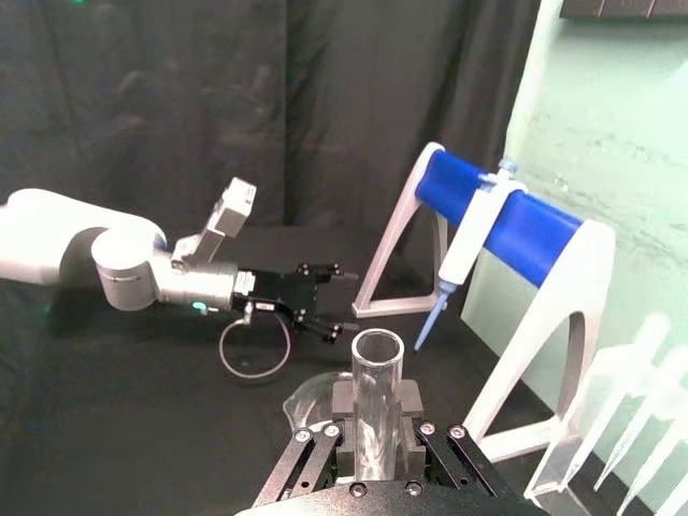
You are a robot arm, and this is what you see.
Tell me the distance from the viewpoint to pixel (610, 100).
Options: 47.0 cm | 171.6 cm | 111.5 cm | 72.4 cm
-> 72.4 cm
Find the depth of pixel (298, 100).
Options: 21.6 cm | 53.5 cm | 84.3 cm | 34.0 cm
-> 84.3 cm
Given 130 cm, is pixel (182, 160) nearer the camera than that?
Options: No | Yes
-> Yes
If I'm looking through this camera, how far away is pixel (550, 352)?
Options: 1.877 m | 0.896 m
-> 0.896 m
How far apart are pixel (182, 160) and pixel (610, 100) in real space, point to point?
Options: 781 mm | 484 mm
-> 781 mm
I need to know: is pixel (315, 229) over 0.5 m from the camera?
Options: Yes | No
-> Yes
